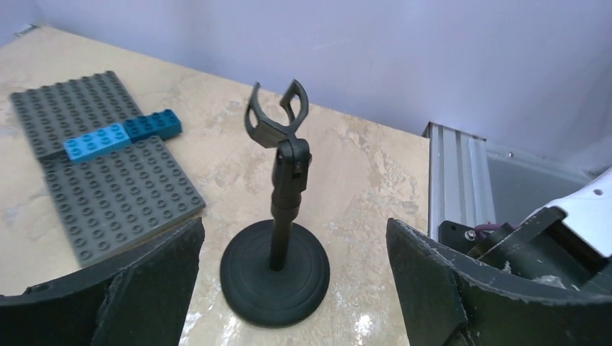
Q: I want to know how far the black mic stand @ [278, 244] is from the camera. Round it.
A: 27 cm
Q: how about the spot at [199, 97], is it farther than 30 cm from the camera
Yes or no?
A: yes
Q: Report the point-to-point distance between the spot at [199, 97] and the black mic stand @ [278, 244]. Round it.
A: 32 cm
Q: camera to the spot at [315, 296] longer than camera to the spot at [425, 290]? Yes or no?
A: yes
